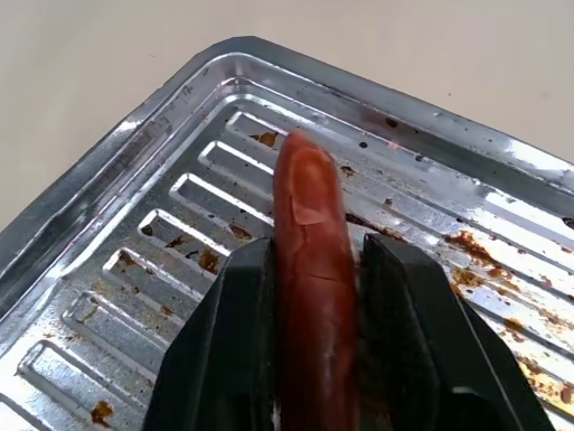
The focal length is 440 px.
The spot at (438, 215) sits 11.8cm from the camera.
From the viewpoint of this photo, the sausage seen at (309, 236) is 9.2cm away.
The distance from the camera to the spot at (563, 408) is 9.3cm.
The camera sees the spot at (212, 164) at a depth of 13.3cm.
